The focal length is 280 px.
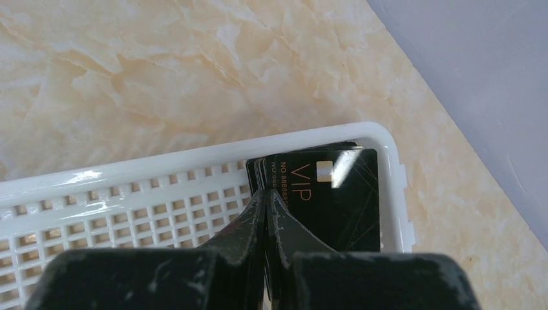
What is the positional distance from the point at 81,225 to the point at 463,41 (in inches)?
10.11

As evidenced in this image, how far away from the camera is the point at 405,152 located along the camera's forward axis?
21.9 centimetres

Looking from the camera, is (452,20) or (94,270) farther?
(452,20)

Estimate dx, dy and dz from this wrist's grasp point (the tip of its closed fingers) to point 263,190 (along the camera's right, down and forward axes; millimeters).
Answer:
(-1, -4, -9)

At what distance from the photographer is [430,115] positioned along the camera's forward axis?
23.0 centimetres

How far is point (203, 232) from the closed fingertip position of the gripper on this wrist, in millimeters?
42

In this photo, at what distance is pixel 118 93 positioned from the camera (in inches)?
5.64

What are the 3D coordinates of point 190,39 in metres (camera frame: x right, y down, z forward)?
(-0.047, -0.066, 0.157)

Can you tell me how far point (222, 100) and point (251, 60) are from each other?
3.2cm

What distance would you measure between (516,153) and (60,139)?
1.057 ft

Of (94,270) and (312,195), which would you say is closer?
(94,270)

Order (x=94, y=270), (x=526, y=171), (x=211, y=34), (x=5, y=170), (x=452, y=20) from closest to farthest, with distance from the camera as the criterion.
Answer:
(x=94, y=270), (x=5, y=170), (x=211, y=34), (x=452, y=20), (x=526, y=171)

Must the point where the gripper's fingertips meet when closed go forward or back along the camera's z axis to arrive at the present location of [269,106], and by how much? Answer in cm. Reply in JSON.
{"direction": "forward", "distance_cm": 2.6}

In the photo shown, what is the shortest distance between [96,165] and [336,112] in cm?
14.7

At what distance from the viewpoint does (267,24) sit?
0.17 m

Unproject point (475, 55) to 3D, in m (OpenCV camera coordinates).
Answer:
(0.140, -0.070, 0.192)

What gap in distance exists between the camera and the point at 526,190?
255mm

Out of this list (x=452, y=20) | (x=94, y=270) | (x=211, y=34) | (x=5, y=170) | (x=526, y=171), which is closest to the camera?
(x=94, y=270)

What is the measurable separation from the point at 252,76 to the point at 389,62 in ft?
0.37

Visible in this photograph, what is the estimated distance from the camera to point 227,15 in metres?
0.17

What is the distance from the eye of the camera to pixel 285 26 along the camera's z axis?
0.18m

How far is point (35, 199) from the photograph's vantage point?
12.7 centimetres

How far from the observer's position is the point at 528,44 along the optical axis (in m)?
0.17

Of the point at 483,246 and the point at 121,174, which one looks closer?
the point at 121,174

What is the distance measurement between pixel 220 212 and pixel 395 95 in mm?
157

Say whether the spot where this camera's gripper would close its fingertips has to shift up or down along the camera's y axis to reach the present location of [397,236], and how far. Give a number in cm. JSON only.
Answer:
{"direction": "down", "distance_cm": 2.6}

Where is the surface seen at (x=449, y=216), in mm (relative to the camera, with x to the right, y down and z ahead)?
(150, 51, 238)
